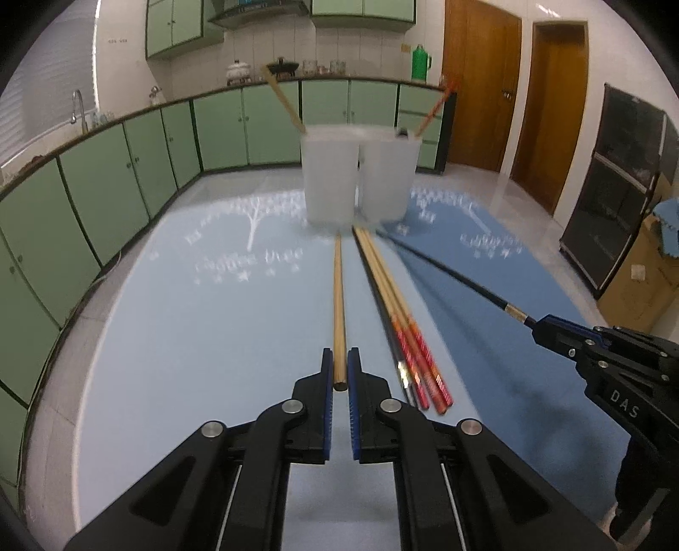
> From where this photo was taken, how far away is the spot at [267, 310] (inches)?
9.2 inches.
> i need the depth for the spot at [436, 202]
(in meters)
0.407 meters.
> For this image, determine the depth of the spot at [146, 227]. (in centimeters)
134.0 centimeters.
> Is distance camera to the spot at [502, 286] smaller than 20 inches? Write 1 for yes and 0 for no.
1
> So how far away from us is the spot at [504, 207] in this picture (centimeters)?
165.9 centimeters.
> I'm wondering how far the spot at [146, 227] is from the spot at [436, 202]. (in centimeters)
174.0 centimeters.
